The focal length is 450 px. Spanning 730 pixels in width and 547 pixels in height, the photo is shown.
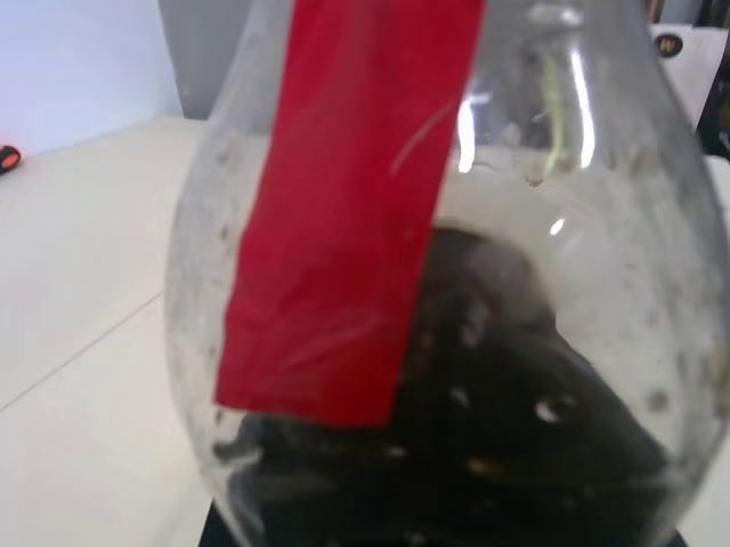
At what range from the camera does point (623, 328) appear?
13.5 centimetres

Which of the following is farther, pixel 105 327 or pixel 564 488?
pixel 105 327

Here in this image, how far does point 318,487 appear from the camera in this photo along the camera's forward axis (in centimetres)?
6.6

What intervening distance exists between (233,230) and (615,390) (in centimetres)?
12.9

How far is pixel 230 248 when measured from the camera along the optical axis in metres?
0.15

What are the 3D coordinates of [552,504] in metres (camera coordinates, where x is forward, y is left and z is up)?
(0.073, -0.031, -0.038)

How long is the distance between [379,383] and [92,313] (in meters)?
0.28

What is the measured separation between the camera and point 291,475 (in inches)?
2.69

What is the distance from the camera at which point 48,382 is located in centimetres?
25.2

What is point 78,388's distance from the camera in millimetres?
249

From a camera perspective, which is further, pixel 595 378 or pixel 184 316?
pixel 184 316

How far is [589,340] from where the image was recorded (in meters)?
0.13

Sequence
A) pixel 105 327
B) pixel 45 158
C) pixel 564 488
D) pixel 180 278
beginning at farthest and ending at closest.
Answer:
pixel 45 158 → pixel 105 327 → pixel 180 278 → pixel 564 488

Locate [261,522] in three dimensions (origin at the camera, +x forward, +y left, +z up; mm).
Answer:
(63, 15, -35)

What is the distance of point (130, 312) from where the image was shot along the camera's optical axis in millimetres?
306

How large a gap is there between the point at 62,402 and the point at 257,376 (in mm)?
192

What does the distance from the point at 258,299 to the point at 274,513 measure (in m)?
0.07

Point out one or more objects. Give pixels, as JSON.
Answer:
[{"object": "red tag", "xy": [341, 217]}]
